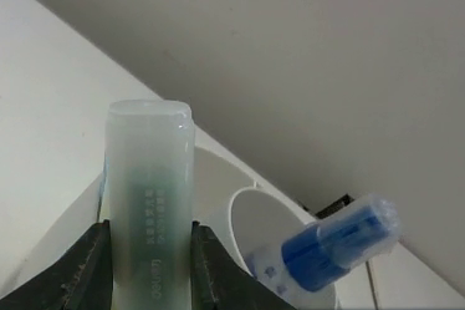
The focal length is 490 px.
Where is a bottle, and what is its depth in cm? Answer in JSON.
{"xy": [297, 267], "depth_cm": 18.7}
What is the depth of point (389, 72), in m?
0.485
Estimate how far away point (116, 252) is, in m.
0.137
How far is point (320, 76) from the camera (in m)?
0.497
